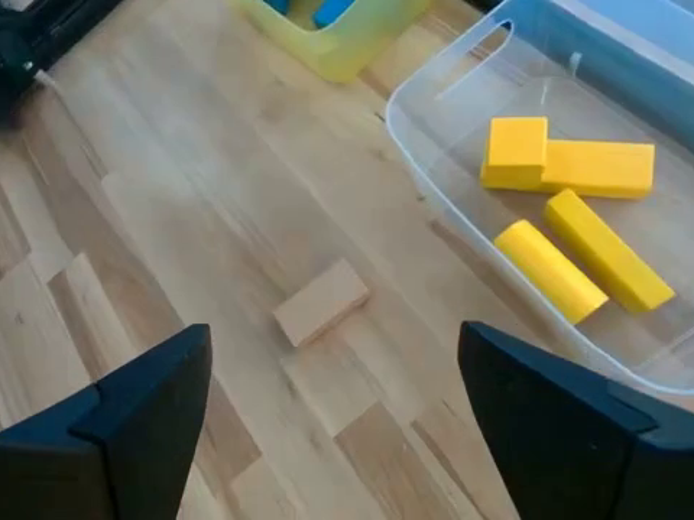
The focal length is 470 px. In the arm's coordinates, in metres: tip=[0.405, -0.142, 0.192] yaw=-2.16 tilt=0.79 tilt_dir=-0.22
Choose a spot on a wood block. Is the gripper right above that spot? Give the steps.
Wood block: at (336, 293)
Going straight down, the gripper lands at: (426, 402)
Offset right in the image ≈ -0.049 m
Offset up in the image ≈ 0.068 m
Image right, in the arm's axes = (cos(yaw), sin(yaw)) = (cos(-2.16), sin(-2.16)) = (-0.556, -0.831)
Image up, in the arm's axes = (-sin(yaw), cos(yaw)) = (0.831, -0.556)
Move = offset right · image right + offset up · image up = -0.049 · (-0.556, -0.831) + 0.068 · (0.831, -0.556) = (0.084, 0.003) m
New position = tip + move = (0.405, -0.142) + (0.084, 0.003) = (0.489, -0.139) m
Length of the move = √(0.084² + 0.003²) = 0.084 m
Lined up (within 0.02 m)? 0.084 ≥ 0.02, so no
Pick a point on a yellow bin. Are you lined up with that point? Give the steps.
Yellow bin: at (339, 48)
Going straight down, the gripper lands at: (426, 402)
Offset right in the image ≈ -0.032 m
Offset up in the image ≈ 0.240 m
Image right, in the arm's axes = (cos(yaw), sin(yaw)) = (cos(-2.16), sin(-2.16)) = (-0.556, -0.831)
Image up, in the arm's axes = (-sin(yaw), cos(yaw)) = (0.831, -0.556)
Move = offset right · image right + offset up · image up = -0.032 · (-0.556, -0.831) + 0.240 · (0.831, -0.556) = (0.217, -0.107) m
New position = tip + move = (0.405, -0.142) + (0.217, -0.107) = (0.622, -0.249) m
Length of the move = √(0.217² + (-0.107)²) = 0.242 m
Lined up (within 0.02 m)? 0.242 ≥ 0.02, so no
